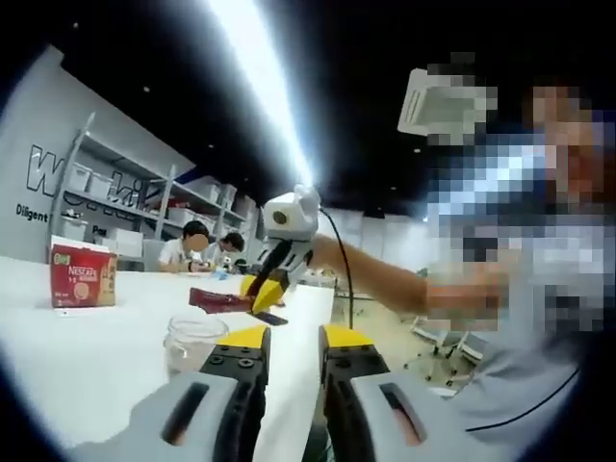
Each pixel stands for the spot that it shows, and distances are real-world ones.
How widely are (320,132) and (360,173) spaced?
1.315 metres

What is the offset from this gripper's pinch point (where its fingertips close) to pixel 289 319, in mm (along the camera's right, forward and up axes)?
(-45, 647, -296)

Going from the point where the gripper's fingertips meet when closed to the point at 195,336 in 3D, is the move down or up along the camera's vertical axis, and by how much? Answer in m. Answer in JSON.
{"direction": "down", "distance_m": 0.040}

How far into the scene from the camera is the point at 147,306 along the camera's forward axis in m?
0.519

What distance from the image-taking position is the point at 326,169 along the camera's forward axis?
356.8cm

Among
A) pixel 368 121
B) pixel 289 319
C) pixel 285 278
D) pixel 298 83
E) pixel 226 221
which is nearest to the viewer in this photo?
pixel 285 278

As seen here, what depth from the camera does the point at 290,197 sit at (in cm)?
29.3

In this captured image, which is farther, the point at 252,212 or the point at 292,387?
the point at 252,212

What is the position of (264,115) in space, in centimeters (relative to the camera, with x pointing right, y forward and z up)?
(-47.6, 228.9, 151.9)

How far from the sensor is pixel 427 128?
1.710 metres

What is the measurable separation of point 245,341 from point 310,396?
0.972 ft

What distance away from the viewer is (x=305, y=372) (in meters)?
0.358

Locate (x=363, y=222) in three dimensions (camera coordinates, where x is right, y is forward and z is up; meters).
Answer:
(1.613, 5.097, 0.274)

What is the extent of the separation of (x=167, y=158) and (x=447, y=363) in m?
4.836

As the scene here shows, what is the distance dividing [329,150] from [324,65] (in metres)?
1.564

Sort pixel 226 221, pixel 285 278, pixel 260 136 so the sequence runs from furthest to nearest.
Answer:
pixel 226 221
pixel 260 136
pixel 285 278

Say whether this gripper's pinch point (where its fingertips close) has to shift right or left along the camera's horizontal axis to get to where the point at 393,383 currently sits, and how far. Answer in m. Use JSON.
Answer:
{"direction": "right", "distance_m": 0.035}

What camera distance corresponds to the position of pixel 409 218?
4782mm

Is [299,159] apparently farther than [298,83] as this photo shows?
Yes

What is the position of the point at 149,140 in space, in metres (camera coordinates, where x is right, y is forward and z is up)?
(-2.363, 2.262, 1.457)

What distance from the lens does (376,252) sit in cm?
483.0

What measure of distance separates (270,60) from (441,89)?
153.0cm

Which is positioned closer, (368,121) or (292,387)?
(292,387)

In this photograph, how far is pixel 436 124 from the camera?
1.598 metres

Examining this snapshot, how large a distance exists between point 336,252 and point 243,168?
12.779 feet

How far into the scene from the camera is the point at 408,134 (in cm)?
214.5

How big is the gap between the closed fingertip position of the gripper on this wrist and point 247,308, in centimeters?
13.1
